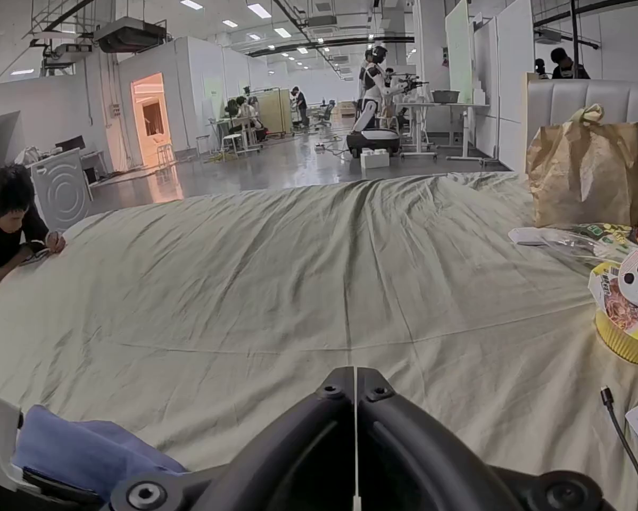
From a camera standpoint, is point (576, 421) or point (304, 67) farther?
point (304, 67)

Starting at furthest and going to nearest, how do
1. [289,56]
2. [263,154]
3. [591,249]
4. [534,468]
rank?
[289,56], [263,154], [591,249], [534,468]

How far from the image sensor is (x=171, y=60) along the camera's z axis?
5552 millimetres

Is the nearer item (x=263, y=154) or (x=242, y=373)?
(x=242, y=373)

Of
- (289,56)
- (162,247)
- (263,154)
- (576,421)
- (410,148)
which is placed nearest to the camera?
(576,421)

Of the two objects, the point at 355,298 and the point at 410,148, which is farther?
the point at 410,148

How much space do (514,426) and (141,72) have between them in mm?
8394

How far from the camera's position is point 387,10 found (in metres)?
5.272

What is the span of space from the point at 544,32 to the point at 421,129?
6.508m

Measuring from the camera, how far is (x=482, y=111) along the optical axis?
321.7 cm

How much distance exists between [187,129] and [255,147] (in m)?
1.964

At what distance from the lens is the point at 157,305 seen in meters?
0.475

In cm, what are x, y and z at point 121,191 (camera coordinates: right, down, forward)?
(-363.5, -109.3, 472.4)

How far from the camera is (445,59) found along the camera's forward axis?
14.424 ft

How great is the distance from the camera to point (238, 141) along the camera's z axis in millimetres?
5749

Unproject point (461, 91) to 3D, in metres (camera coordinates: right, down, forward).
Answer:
(1.803, -2.147, 3.249)

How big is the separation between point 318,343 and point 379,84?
3994 mm

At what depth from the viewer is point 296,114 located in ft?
21.680

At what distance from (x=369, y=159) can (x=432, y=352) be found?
328.0cm

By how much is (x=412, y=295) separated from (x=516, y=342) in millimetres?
163

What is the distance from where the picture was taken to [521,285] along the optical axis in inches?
15.43

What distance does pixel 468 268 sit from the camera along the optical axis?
18.03 inches

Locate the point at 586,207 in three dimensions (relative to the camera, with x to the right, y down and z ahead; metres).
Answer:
(0.519, -0.089, 0.427)
